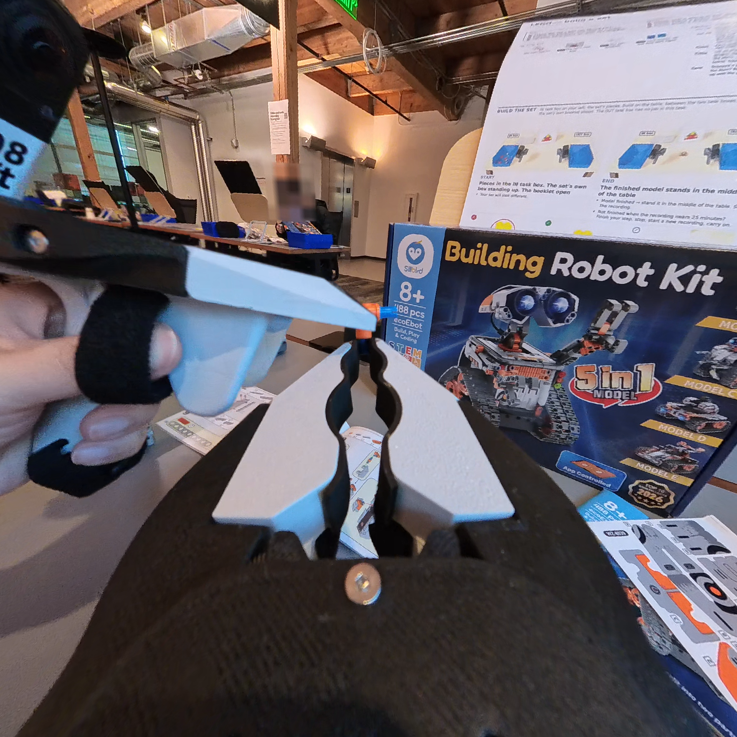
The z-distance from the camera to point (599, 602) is 5.1 centimetres.
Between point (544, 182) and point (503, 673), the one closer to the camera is point (503, 673).
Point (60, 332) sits 12.0 centimetres from the camera.
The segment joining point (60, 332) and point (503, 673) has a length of 16.8 centimetres.
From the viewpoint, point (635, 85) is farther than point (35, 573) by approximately 13.1 centimetres.
